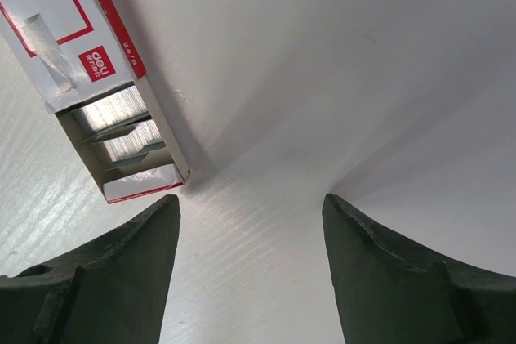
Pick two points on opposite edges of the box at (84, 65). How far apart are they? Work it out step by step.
Actual span ≈ 4.0 cm
Edges: (40, 93), (131, 37)
Apparent span = √((131 − 40)² + (93 − 37)²) = 107 px
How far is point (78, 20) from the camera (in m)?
0.114
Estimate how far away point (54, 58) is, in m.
0.121
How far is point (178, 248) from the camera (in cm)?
17.1
